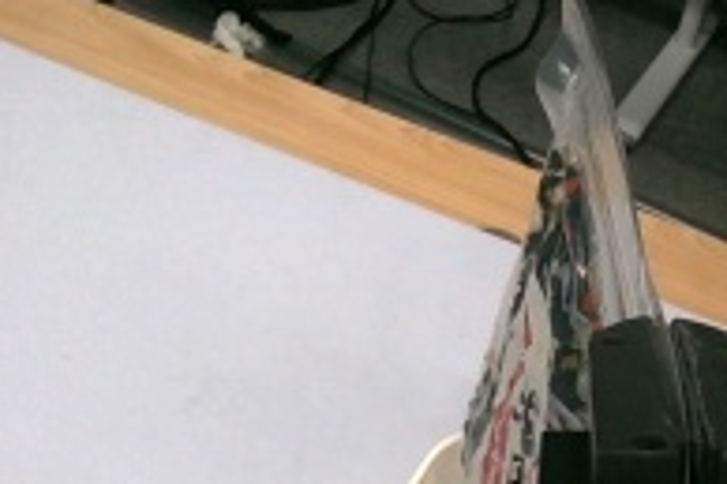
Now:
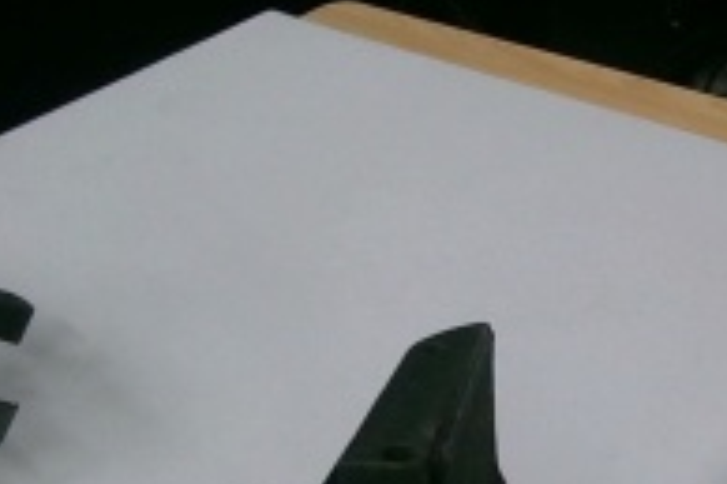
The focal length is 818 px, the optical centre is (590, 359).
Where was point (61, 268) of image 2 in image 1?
out of view
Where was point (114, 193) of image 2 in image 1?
out of view
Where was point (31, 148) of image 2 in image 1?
out of view
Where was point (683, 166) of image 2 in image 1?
[300, 210]
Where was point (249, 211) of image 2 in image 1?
out of view
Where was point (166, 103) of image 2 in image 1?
out of view
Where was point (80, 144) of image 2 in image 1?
out of view
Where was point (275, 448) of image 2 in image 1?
out of view
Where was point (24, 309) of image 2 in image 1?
out of view
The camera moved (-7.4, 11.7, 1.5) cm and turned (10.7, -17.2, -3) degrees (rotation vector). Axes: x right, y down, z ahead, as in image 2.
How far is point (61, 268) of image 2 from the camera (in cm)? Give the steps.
Same point in image 1: out of view, so can't triangulate
Estimated depth: about 45.5 cm
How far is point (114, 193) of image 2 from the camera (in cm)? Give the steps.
Same point in image 1: out of view, so can't triangulate
Estimated depth: about 50.4 cm
